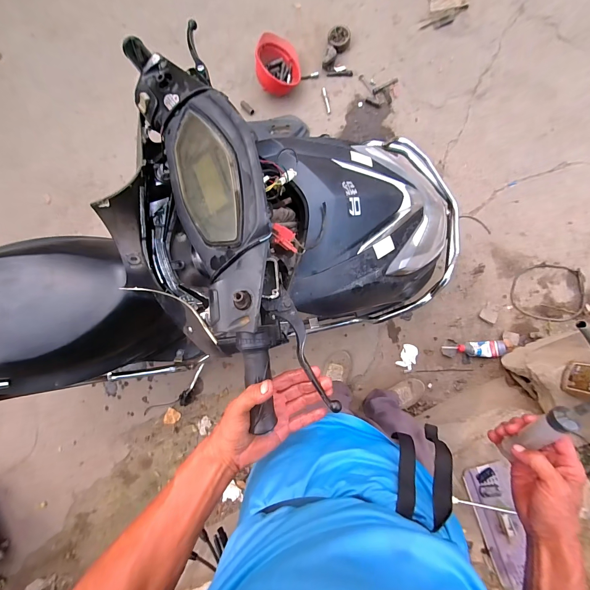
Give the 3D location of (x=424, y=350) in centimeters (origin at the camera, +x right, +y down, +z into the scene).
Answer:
(57.0, 24.3, 133.7)

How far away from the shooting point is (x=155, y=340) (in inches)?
37.51

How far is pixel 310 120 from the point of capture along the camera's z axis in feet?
4.773

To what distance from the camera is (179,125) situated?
42.0 cm

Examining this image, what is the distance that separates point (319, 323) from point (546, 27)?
1599 millimetres

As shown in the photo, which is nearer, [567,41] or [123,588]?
[123,588]

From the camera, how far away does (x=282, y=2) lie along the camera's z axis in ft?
4.828

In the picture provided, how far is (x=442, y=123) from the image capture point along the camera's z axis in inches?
53.59

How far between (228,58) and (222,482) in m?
1.808

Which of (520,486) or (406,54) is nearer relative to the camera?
(520,486)

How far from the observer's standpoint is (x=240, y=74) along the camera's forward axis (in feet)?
4.879

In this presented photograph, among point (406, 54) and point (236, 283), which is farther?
point (406, 54)

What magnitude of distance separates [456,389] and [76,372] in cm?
139.3

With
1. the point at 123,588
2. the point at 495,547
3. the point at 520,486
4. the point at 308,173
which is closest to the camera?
the point at 123,588

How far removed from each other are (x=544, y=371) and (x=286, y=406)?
0.839 m

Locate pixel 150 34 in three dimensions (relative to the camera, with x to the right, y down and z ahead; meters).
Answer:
(-0.741, -1.330, 1.554)

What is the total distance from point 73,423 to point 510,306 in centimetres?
215.9

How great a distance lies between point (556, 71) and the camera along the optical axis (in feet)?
4.137

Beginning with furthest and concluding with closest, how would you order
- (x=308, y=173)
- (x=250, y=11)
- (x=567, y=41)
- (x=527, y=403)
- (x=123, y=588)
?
(x=250, y=11) → (x=567, y=41) → (x=527, y=403) → (x=308, y=173) → (x=123, y=588)

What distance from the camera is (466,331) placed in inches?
51.91

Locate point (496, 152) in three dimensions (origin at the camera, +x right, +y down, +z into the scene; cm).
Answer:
(87.3, -61.7, 131.5)

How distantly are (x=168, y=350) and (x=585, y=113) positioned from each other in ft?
6.185

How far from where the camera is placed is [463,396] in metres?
1.263
